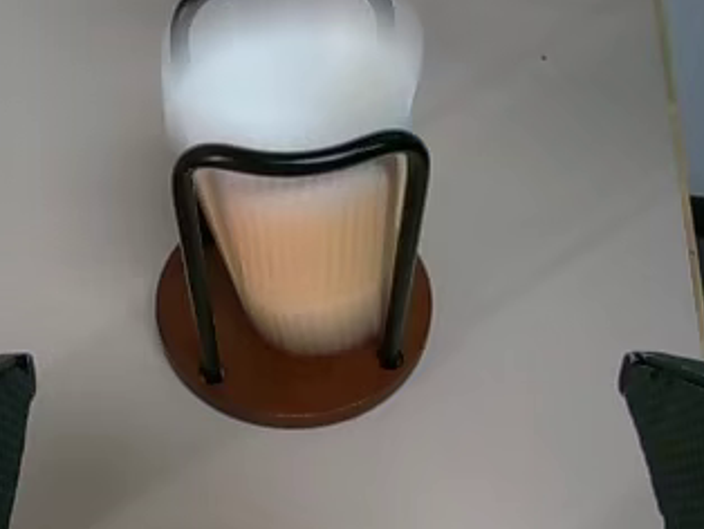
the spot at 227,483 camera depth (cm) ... 29.4
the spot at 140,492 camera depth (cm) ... 29.1
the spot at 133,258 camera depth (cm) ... 34.8
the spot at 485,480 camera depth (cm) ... 30.0
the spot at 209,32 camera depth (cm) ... 26.7
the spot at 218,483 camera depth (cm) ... 29.4
